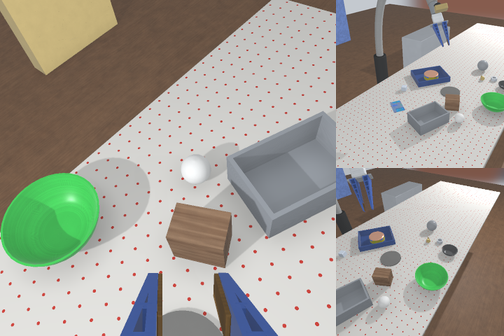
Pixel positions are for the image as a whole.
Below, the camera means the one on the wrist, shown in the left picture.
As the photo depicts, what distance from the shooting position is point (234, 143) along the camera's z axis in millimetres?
519

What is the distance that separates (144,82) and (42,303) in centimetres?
145.3

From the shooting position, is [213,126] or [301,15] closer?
[213,126]

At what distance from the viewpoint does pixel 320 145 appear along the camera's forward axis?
48.6 centimetres

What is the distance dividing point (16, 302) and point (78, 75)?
1.629 metres

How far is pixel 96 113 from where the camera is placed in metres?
1.672

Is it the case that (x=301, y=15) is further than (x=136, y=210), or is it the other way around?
(x=301, y=15)

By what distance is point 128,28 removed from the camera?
81.02 inches

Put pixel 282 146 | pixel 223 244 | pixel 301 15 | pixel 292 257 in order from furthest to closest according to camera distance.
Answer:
1. pixel 301 15
2. pixel 282 146
3. pixel 292 257
4. pixel 223 244

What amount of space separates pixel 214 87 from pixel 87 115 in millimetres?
1190

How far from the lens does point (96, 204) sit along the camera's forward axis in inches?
17.89

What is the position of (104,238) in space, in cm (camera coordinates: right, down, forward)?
(-8.8, 9.8, 46.5)

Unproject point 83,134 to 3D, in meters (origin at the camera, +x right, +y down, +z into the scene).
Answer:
(-0.405, -0.159, 1.604)

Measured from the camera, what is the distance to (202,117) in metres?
0.561

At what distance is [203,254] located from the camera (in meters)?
0.396

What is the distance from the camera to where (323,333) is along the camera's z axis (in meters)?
0.356

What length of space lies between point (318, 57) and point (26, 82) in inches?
68.13
